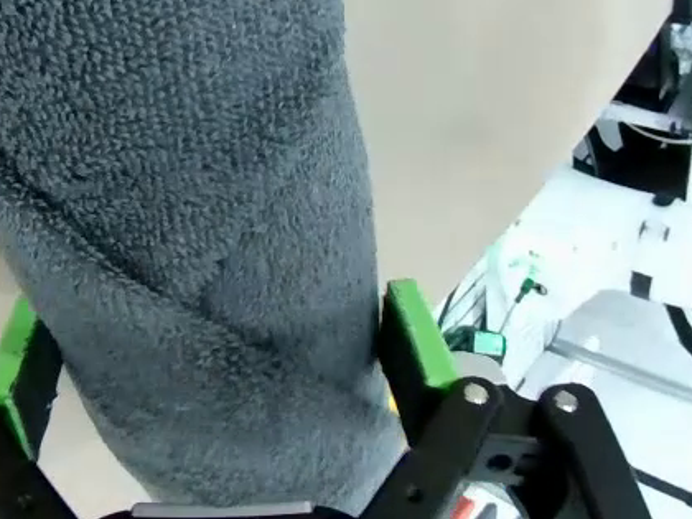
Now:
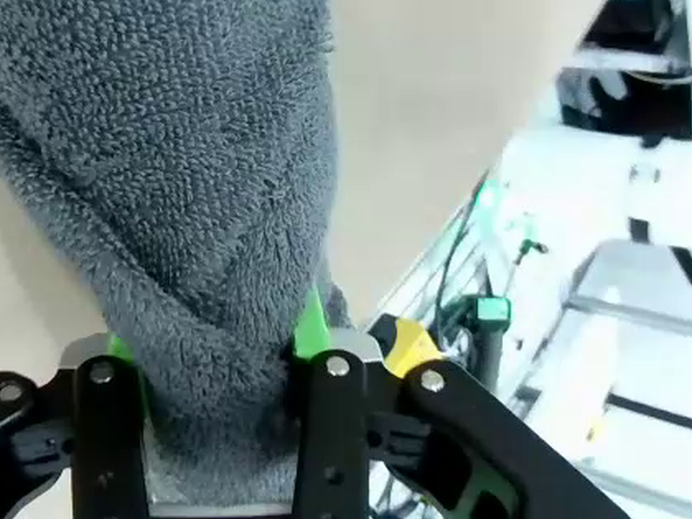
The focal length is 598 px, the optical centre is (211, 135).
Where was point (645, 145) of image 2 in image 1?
[656, 203]
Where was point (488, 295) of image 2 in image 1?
[483, 329]
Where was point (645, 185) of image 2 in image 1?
[653, 241]
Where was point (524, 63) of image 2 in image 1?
[569, 108]
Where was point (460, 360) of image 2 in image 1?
hidden
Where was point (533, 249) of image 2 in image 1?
[533, 289]
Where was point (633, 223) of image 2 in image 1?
[635, 276]
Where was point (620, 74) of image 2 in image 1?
[619, 126]
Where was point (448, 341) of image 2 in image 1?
hidden
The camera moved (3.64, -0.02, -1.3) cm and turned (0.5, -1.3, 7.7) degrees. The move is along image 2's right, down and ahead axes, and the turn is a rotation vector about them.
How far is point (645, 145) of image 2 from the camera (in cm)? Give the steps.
In image 1: (656, 203)
Lens distortion: too large to triangulate
Depth by eye ≈ 51.5 cm
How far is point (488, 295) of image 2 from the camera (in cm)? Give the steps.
In image 1: (483, 329)
Lens distortion: too large to triangulate
Depth by eye ≈ 62.2 cm
